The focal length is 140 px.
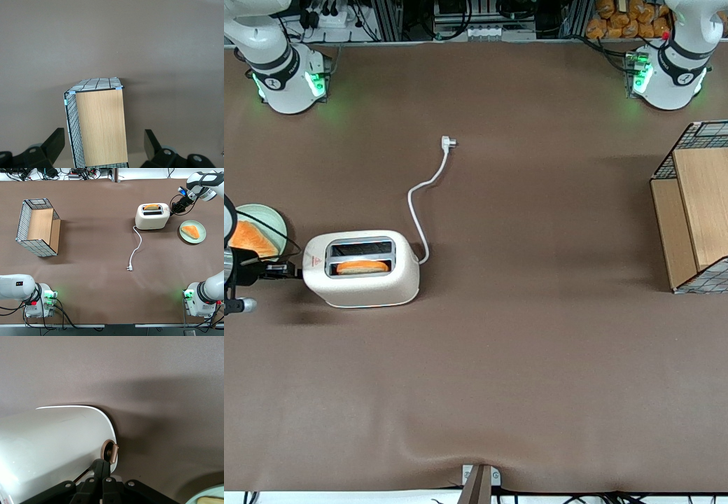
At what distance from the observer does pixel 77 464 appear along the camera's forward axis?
0.495 ft

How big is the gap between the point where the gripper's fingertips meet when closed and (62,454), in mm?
49

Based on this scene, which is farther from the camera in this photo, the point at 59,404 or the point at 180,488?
the point at 59,404

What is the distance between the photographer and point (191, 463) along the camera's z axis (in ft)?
0.627

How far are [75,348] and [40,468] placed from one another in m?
0.202

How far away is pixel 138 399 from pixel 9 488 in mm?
177

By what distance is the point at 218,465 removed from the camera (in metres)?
0.175

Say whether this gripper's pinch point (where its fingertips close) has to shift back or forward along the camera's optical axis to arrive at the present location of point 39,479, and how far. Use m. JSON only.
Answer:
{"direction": "back", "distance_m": 0.038}

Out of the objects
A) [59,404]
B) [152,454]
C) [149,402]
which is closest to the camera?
[149,402]

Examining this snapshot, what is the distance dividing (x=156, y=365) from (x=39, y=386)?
259 mm

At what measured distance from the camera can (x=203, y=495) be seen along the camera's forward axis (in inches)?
7.23

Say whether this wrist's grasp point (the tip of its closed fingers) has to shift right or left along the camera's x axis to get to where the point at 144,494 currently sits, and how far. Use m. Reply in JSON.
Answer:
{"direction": "right", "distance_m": 0.031}

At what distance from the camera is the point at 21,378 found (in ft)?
1.087

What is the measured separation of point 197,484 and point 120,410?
0.516 feet

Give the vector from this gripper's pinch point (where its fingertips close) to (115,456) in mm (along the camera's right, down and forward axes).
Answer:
(13, 0, 44)

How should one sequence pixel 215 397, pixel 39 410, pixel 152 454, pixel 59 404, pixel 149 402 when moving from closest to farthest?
pixel 215 397 → pixel 149 402 → pixel 152 454 → pixel 39 410 → pixel 59 404

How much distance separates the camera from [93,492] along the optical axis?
0.312ft

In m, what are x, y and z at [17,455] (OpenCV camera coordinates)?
(-0.083, 0.030, 0.116)

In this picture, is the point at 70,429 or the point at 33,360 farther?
the point at 33,360

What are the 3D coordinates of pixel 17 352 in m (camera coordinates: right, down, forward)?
(-0.223, -0.157, 0.310)

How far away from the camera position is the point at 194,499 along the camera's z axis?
18.4 centimetres

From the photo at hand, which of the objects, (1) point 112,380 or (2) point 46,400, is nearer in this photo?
(1) point 112,380

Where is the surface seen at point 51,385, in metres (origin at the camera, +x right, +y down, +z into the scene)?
(-0.133, -0.075, 0.286)

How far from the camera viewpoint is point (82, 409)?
0.220 metres

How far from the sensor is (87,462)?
0.165m

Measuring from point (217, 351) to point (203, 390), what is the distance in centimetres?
4.2

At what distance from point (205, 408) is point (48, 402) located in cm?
29.8
